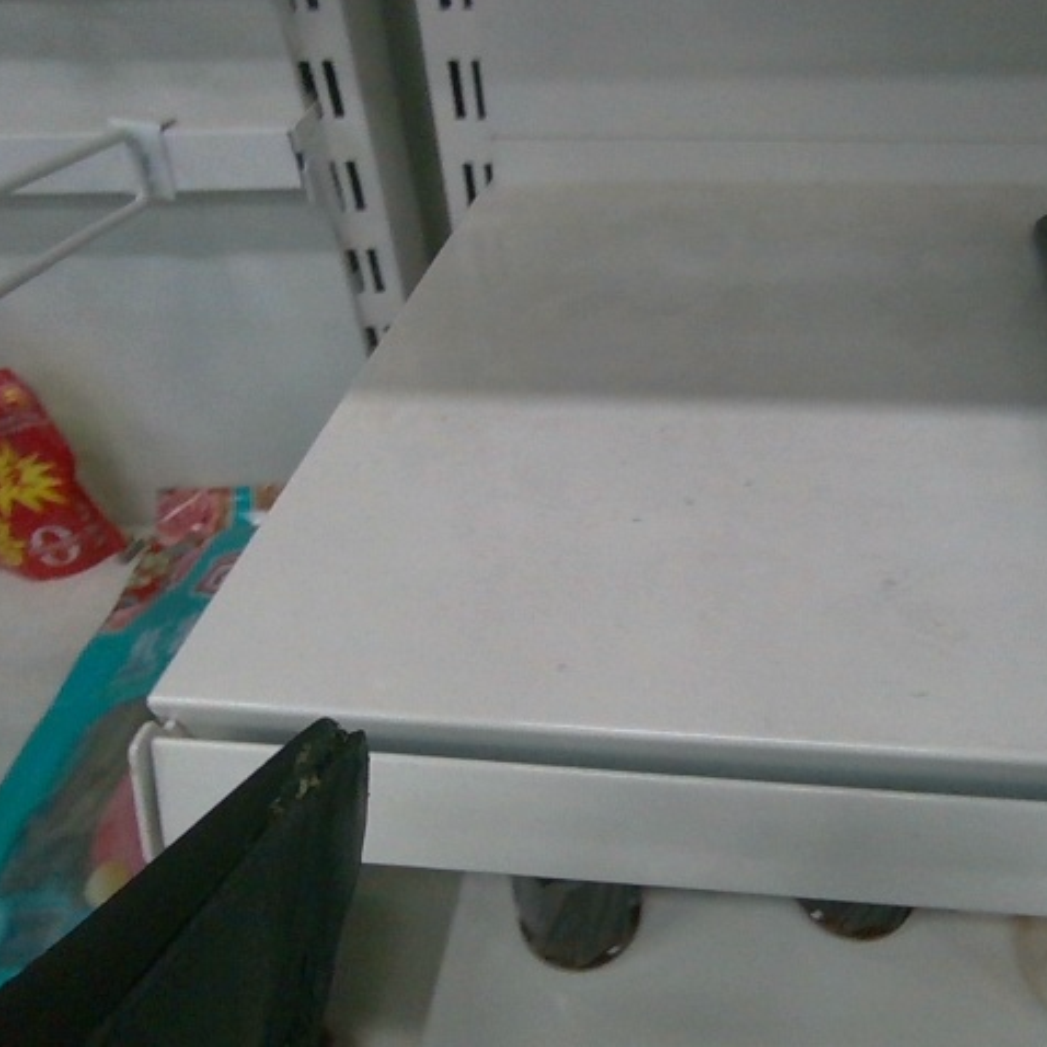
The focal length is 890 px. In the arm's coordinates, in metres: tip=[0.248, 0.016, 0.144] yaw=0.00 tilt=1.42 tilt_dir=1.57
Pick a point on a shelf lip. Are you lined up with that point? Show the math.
Shelf lip: pixel (638, 818)
Going straight down, the gripper lands at: (699, 1033)
Gap right in the picture ≈ -0.011 m
Gap up in the picture ≈ 0.050 m
Picture right, in the arm's axes = (cos(yaw), sin(yaw)) = (cos(0.00), sin(0.00)) = (1.000, 0.000)
Picture up, in the arm's axes = (-sin(yaw), cos(yaw)) = (0.000, 1.000)
Move = gap right * picture right + gap up * picture up = -0.011 * (1.000, 0.000) + 0.050 * (0.000, 1.000) = (-0.011, 0.050) m
New position = tip + move = (0.248, 0.016) + (-0.011, 0.050) = (0.237, 0.066) m
Length of the move = sqrt((-0.011)^2 + 0.050^2) = 0.051 m
Lined up (within 0.02 m)? 0.051 >= 0.02, so no
